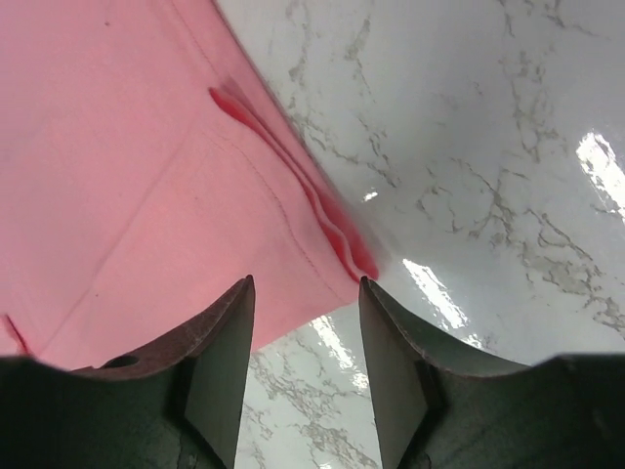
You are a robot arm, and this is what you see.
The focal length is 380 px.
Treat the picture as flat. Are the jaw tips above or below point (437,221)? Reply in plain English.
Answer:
In the picture, the jaw tips are below point (437,221).
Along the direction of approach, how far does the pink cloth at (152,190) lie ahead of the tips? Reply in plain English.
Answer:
Estimated 91 millimetres.
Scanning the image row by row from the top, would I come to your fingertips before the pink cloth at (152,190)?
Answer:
No.
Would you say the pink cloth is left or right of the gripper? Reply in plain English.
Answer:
Pretty sure it's left.
